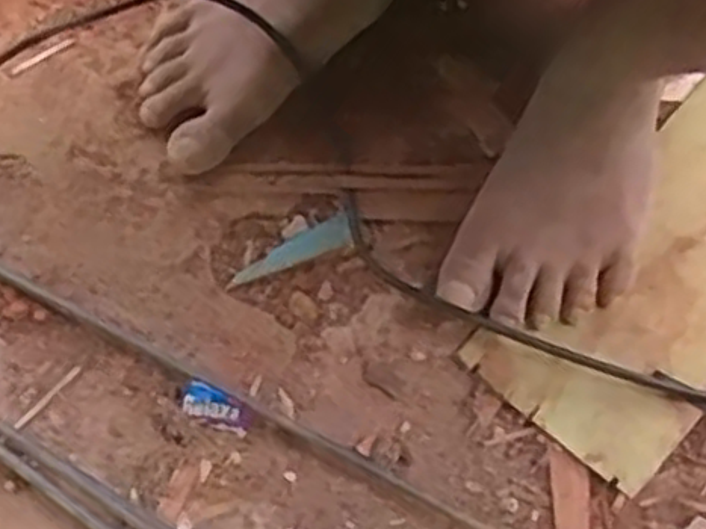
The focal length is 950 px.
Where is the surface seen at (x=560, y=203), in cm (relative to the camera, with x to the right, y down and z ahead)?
(12.4, -3.7, 58.0)

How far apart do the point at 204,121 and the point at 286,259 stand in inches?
4.08

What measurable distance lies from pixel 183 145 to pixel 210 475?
0.683 feet

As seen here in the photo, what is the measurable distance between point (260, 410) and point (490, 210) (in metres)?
0.184

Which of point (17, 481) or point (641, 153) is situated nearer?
point (17, 481)

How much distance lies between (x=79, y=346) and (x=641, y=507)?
1.123 feet

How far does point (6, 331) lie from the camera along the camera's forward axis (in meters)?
0.563

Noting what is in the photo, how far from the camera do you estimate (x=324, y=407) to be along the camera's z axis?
568mm

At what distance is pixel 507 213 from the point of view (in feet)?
1.903

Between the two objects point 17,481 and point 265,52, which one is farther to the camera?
point 265,52

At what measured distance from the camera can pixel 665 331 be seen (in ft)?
1.936

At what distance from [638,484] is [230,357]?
248 millimetres

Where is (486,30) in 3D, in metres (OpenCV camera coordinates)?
(0.094, -0.165, 0.677)

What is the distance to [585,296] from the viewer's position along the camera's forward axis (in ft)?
1.923

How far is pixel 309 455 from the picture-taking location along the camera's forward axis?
21.96 inches

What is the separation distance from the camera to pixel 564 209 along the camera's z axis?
22.91 inches

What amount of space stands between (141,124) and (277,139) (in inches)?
3.62

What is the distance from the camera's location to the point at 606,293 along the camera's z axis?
59.0 centimetres

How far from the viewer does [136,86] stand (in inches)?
24.86

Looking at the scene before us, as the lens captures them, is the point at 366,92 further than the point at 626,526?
Yes

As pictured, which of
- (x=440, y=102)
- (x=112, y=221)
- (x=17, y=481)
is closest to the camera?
(x=17, y=481)

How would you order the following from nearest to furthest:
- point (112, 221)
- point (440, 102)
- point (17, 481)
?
point (17, 481)
point (112, 221)
point (440, 102)

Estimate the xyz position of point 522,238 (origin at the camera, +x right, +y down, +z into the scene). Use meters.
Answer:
(0.102, -0.016, 0.581)
